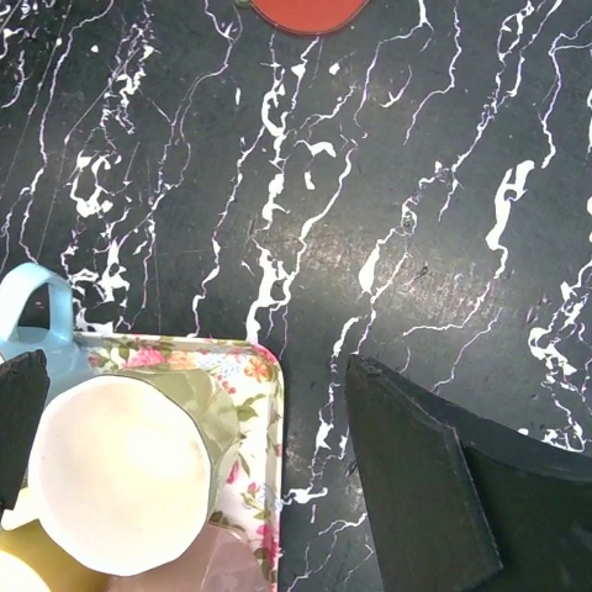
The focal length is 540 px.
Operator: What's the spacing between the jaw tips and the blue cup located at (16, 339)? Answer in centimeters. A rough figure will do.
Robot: 14 centimeters
